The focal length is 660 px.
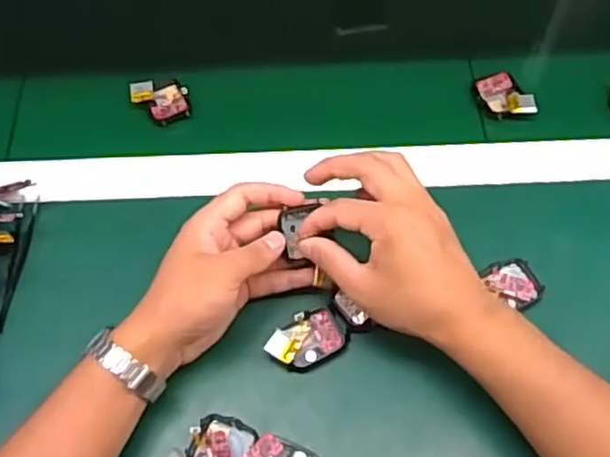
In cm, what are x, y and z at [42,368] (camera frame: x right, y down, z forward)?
(-20.1, 10.7, 50.1)

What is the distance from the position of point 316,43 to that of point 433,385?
2.855 ft

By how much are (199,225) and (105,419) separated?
0.443ft

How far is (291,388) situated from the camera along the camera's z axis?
1.493ft

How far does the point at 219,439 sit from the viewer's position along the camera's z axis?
43.2 cm

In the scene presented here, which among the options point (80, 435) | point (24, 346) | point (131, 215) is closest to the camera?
point (80, 435)

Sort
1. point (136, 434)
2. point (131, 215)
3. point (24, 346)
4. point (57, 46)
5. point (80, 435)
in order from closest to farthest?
point (80, 435) → point (136, 434) → point (24, 346) → point (131, 215) → point (57, 46)

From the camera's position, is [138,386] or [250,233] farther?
[250,233]

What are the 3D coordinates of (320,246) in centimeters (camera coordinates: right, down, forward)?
(1.0, 1.2, 43.8)

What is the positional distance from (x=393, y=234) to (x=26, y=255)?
291 millimetres

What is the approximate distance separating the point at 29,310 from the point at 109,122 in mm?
177

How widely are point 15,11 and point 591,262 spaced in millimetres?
1144

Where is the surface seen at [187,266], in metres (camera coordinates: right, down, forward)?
(-0.076, 0.025, 0.425)

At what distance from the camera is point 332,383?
0.46 meters

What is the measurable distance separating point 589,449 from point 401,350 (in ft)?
0.46

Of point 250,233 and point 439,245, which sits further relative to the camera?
point 250,233

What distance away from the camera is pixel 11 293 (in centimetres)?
49.2

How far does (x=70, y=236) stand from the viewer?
0.54 metres

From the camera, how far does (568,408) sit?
371mm

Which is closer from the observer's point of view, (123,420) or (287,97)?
(123,420)

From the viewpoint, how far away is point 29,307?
503 mm

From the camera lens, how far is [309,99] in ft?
1.99

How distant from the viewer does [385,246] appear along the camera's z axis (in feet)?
1.32
